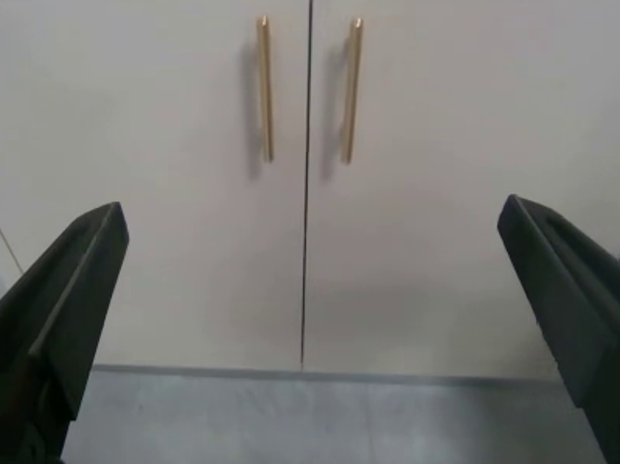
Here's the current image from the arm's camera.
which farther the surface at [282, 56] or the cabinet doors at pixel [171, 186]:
the cabinet doors at pixel [171, 186]
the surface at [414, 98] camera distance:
48.7 centimetres
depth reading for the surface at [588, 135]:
51.7 centimetres
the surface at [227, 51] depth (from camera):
45.3 centimetres
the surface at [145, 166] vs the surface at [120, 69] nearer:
the surface at [120, 69]
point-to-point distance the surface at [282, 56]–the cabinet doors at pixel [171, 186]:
19.8 centimetres
